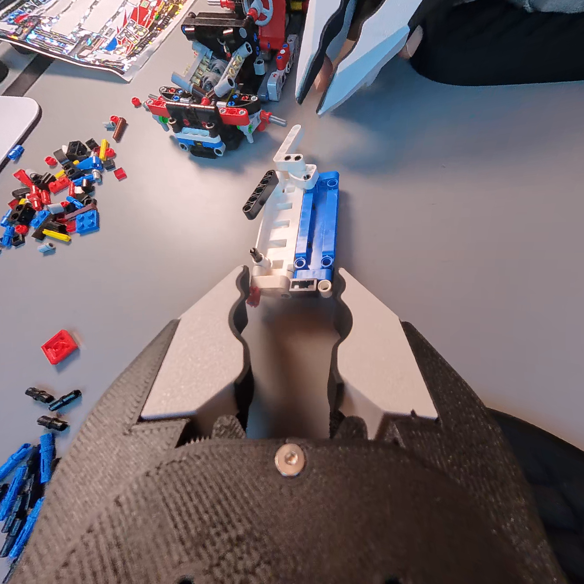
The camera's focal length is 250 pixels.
Q1. Need depth of the surface at (x=251, y=297) from the camera. [metres]
A1. about 0.142 m

Q2. Need depth of the surface at (x=63, y=207) from the camera. [metres]
A2. about 0.199 m

Q3. Need depth of the surface at (x=489, y=136) from the camera. [metres]
A3. about 0.188 m

Q4. Need depth of the surface at (x=80, y=177) from the camera. [metres]
A4. about 0.211 m

Q5. Need depth of the surface at (x=346, y=198) from the camera. [metres]
A5. about 0.182 m

Q6. Need depth of the surface at (x=104, y=75) from the camera. [metres]
A6. about 0.263 m

Q7. The surface at (x=251, y=297) and the surface at (x=489, y=136): distance in metres?
A7. about 0.218 m

Q8. Depth of the surface at (x=40, y=546) from the viewer in metres?
A8. about 0.042 m

